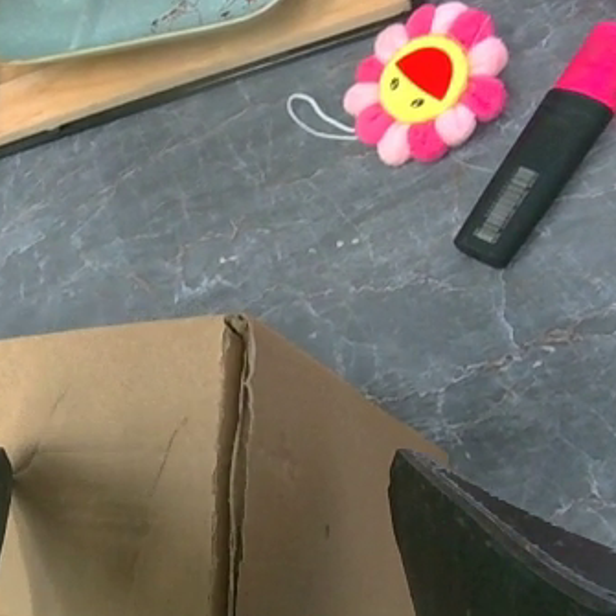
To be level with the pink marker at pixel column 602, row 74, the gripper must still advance 0.183 m.
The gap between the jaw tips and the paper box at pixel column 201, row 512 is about 0.023 m.
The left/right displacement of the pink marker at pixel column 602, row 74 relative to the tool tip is 0.156 m to the right.
